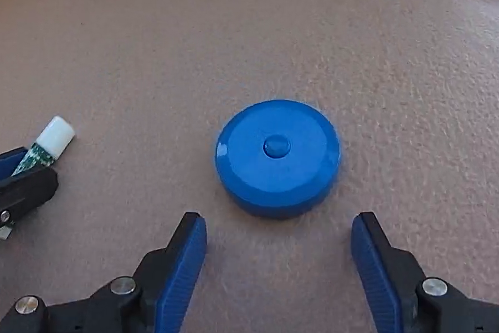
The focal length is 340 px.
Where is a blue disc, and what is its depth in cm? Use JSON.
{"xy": [277, 154], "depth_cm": 13.0}
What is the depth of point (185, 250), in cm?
9.5
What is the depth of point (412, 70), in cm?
16.8
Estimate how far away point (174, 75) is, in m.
0.179
